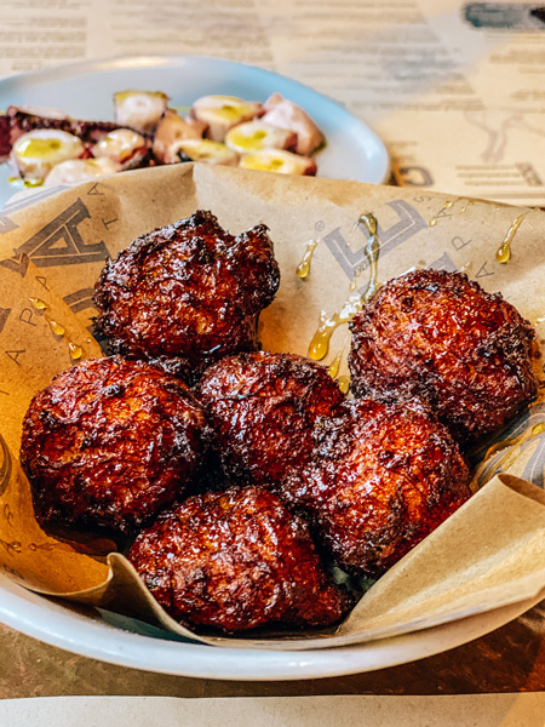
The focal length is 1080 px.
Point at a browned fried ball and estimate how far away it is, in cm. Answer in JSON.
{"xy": [237, 565], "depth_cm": 25.3}
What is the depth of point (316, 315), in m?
0.336
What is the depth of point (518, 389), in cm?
28.6
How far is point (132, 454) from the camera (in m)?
0.270
